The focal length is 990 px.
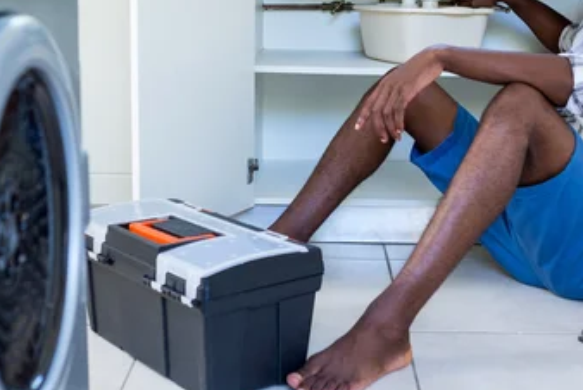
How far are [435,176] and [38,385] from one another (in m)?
1.22

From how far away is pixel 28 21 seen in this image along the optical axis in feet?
2.72

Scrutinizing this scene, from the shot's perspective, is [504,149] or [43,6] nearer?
[43,6]

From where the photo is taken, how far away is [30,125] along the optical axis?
88cm

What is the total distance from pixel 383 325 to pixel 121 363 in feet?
1.48

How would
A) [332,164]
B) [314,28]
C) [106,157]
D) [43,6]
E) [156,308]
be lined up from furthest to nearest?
[314,28] > [106,157] > [332,164] > [156,308] > [43,6]

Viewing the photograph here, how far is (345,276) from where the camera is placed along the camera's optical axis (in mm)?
2165

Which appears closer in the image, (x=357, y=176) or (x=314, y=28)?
(x=357, y=176)

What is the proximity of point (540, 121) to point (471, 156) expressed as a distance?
0.15 m

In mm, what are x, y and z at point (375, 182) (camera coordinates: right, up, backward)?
(217, 34, -2589)

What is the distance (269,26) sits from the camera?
2.82 metres

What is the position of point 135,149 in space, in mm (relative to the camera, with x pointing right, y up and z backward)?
(-316, 92, -2007)

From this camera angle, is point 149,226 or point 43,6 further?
point 149,226

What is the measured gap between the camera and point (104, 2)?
2.31m

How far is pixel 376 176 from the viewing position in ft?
8.68

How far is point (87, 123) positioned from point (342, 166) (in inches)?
27.6

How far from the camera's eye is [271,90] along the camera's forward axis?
2.83m

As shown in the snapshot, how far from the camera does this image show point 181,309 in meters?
1.53

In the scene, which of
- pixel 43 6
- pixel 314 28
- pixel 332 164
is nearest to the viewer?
pixel 43 6

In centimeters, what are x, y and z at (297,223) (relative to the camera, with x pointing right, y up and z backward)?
(1, -6, -202)

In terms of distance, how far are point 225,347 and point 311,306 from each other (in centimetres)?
16

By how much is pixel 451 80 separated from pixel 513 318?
100 centimetres

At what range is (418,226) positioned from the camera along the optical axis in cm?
241
